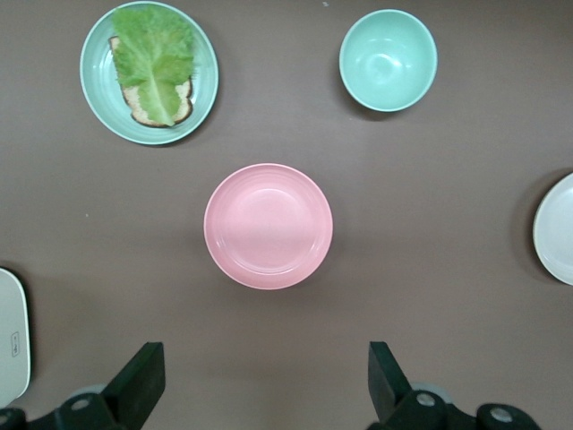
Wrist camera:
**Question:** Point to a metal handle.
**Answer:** I can't spot any metal handle.

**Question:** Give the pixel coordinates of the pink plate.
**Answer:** x=269, y=226

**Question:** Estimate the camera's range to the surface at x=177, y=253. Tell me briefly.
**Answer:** About 0.570m from the camera.

